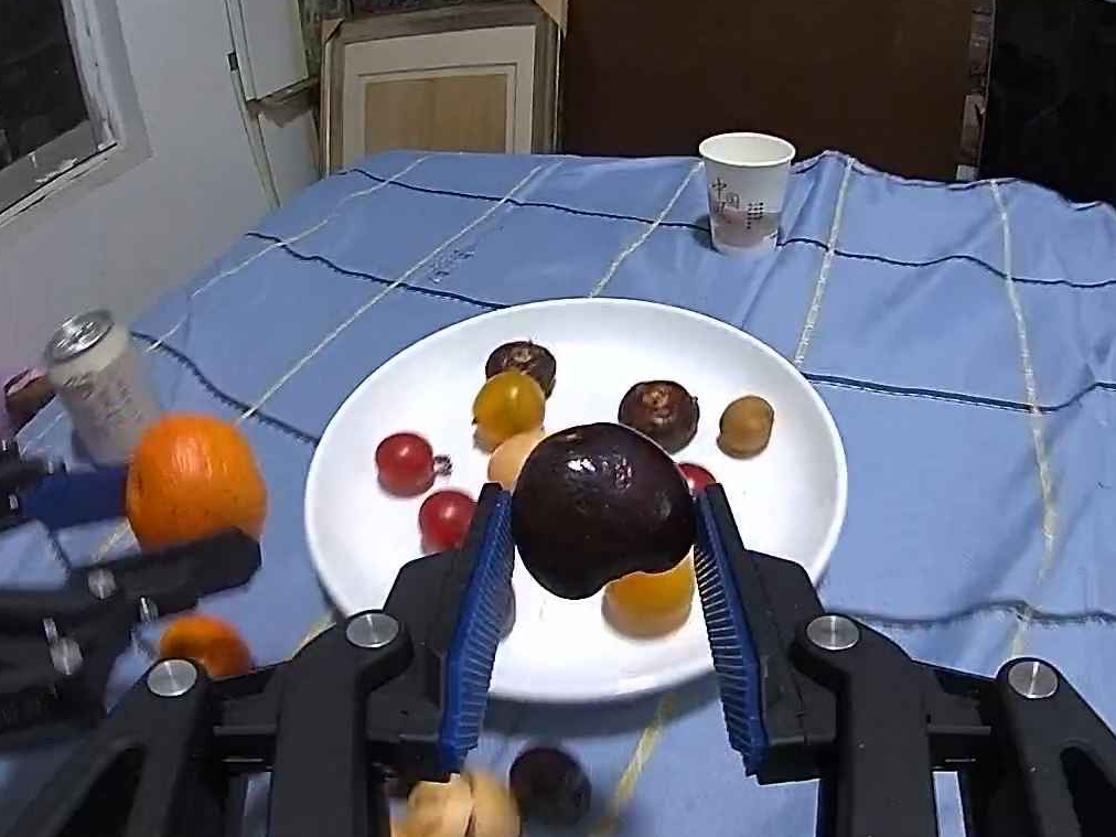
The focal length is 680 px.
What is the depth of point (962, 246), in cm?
51.1
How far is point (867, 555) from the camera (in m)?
0.291
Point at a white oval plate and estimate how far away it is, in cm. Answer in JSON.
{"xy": [787, 494], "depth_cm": 30.9}
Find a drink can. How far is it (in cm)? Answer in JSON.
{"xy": [95, 369], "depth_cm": 32.7}
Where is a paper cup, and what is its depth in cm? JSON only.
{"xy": [744, 165], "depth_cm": 47.7}
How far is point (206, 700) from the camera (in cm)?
6.2
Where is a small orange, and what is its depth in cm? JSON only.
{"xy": [193, 484], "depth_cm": 15.1}
